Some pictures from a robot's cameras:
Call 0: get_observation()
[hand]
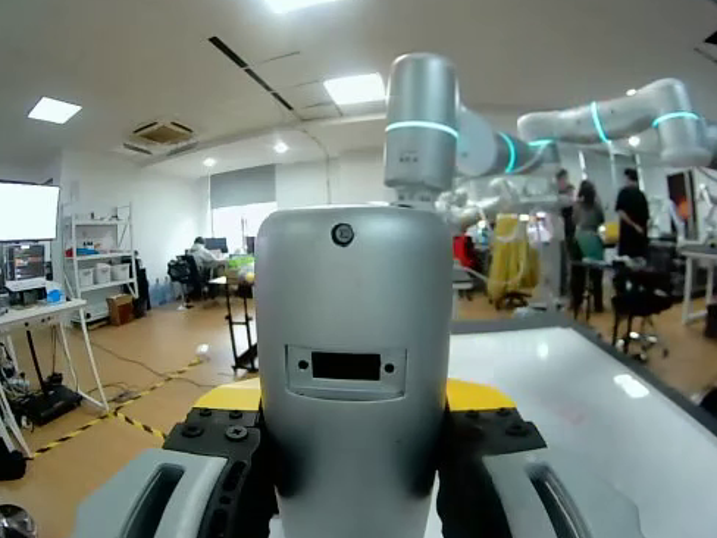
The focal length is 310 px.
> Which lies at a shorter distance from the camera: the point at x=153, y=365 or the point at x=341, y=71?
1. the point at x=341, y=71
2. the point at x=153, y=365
2.
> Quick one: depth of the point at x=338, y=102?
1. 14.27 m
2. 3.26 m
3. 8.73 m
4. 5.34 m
2.
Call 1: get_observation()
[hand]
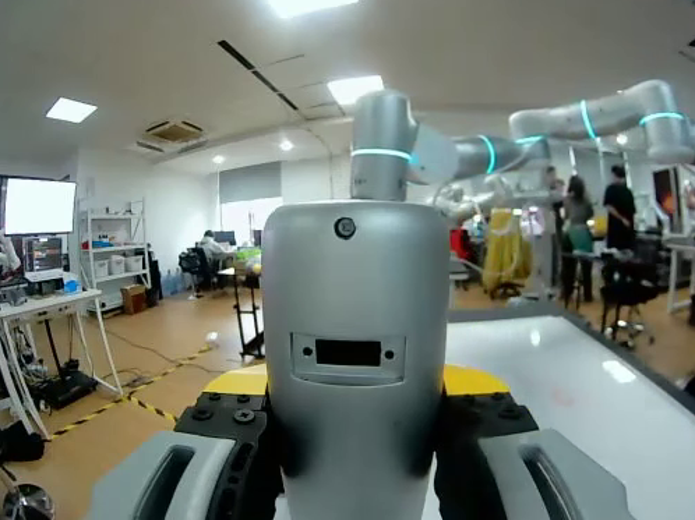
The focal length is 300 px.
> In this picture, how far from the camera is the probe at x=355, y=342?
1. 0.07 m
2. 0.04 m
1.
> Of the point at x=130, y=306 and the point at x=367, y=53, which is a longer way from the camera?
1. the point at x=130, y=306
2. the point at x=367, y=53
1.
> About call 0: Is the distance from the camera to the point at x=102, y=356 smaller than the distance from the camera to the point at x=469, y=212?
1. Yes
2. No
2.
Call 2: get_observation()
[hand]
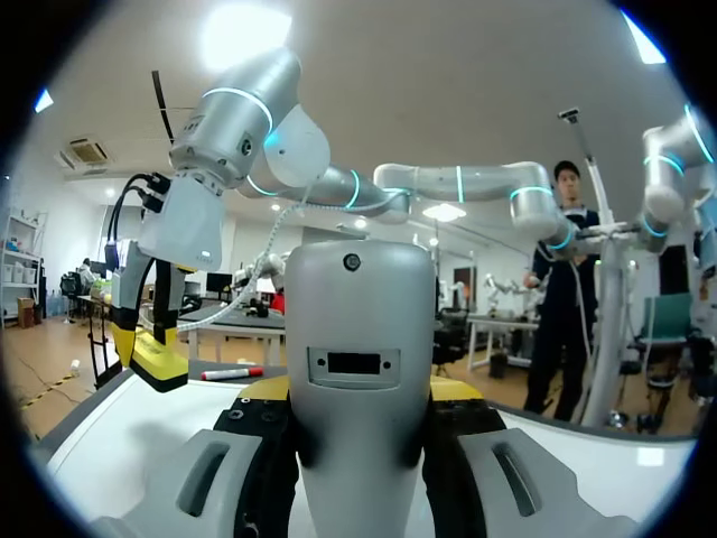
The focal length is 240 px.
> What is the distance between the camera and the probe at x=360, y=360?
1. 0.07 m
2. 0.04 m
1.
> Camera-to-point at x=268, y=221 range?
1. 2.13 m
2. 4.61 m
2.
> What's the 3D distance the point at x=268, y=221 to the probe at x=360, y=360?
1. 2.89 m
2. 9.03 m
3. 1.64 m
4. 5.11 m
4.
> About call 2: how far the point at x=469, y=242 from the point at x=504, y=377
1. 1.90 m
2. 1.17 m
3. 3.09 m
3.
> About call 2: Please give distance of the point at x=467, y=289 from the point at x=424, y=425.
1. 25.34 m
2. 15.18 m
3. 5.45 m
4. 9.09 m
3.
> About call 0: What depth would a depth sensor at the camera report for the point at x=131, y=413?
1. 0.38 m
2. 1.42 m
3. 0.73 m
2.
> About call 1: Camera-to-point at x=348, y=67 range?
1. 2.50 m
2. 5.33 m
1.
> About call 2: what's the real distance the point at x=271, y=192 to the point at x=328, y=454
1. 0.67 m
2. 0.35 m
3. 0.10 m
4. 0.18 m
2.
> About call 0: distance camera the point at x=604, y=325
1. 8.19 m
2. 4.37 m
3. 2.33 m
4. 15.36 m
3.
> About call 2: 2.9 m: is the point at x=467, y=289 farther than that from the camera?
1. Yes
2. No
1.
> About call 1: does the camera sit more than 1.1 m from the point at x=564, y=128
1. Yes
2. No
2.
